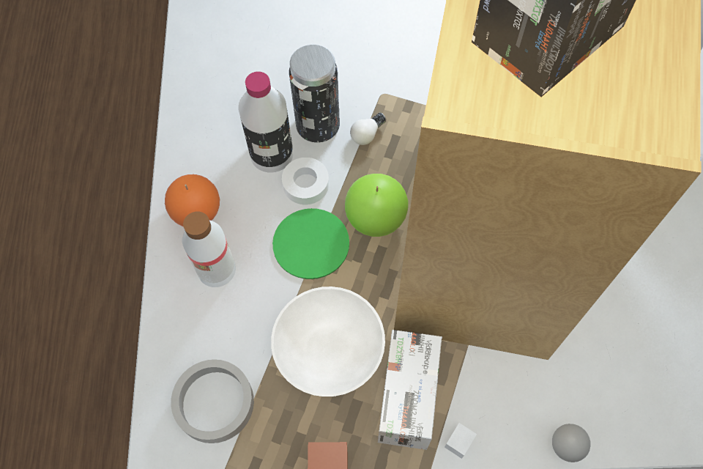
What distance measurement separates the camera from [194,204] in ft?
3.143

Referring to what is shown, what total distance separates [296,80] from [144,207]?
3.610 feet

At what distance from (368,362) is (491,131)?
1.477 ft

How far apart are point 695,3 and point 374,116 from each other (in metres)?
0.533

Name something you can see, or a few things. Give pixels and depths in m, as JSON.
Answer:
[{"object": "block", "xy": [460, 440], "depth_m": 0.866}, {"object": "bulb", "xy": [366, 129], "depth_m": 1.035}]

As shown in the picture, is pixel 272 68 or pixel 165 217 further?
pixel 272 68

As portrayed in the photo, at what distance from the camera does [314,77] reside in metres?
0.937

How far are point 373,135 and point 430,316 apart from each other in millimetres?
295

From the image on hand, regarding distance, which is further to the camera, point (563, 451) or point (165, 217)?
point (165, 217)

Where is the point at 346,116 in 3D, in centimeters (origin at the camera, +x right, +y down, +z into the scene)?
(-0.8, -17.0, 108.6)

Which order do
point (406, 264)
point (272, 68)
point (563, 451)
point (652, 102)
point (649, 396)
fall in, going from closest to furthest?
point (652, 102), point (406, 264), point (563, 451), point (649, 396), point (272, 68)

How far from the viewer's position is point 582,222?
60.7 cm

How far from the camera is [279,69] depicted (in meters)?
1.122

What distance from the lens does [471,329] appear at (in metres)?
0.884

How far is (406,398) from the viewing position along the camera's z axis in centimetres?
84.0

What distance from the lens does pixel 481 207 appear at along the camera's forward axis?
0.619 m

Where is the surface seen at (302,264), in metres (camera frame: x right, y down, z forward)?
(-0.063, 0.039, 0.982)

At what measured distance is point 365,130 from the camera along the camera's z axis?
3.395ft
